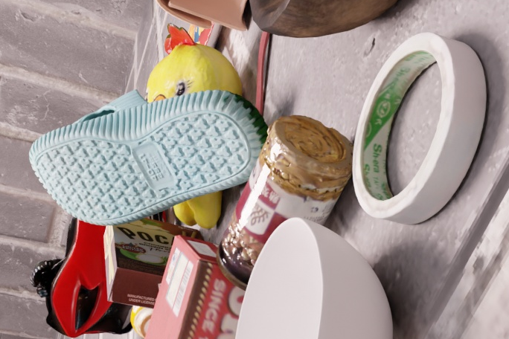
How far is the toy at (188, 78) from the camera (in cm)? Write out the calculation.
Endpoints: (210, 46), (180, 221)
Real span ≈ 18.5 cm
Span in the image = √((210 - 180)² + (221 - 46)²) = 178 px
Focal length ≈ 680 px
Distance = focal length · real span / span in the image = 680 · 18.5 / 178 = 70.7 cm
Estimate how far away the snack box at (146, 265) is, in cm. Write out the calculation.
Endpoints: (103, 238), (201, 238)
Real span ≈ 9.7 cm
Span in the image = 201 - 103 = 98 px
Distance = focal length · real span / span in the image = 680 · 9.7 / 98 = 67.3 cm
